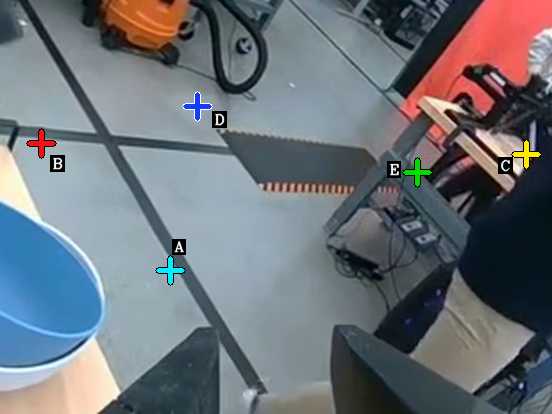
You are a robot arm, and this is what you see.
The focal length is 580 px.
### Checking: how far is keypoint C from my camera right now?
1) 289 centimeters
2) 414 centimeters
1

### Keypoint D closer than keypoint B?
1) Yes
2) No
2

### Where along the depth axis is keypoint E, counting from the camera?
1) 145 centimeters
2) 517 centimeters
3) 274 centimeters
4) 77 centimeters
3

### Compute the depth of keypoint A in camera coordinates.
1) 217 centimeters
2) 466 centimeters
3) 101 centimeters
1

